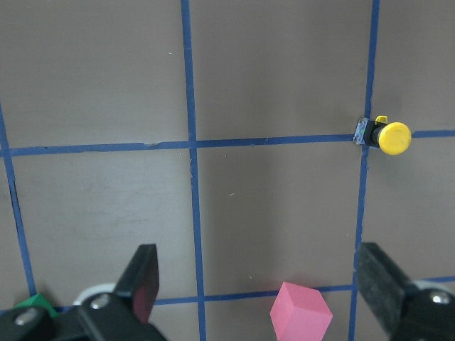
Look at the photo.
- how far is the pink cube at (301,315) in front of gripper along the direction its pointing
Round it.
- Approximately 0.25 meters.
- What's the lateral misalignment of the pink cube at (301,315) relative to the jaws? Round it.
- 0.07 meters right.
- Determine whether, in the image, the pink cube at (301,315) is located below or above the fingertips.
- Below.
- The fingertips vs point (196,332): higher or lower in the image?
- Higher.
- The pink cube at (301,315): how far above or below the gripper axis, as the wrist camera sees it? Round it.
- 0.22 meters down.
